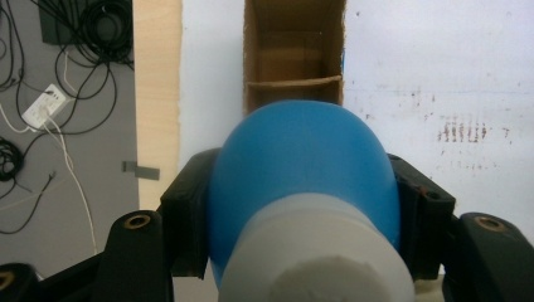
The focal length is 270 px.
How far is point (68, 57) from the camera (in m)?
1.175
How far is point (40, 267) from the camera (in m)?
1.332
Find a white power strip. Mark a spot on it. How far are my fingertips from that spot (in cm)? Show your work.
Where the fingertips would meet: at (290, 169), depth ≈ 11.4 cm
White power strip: at (42, 105), depth ≈ 121.7 cm
Forward = object depth − fingertip depth = 121.7 − 11.4 = 110.3 cm
Right of the fingertips ≈ -101.9 cm
Down from the fingertips ≈ -21.7 cm
Total distance = √(forward² + right² + down²) = √(110.3² + (-101.9)² + (-21.7)²) = 151.7 cm
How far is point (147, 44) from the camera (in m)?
0.468
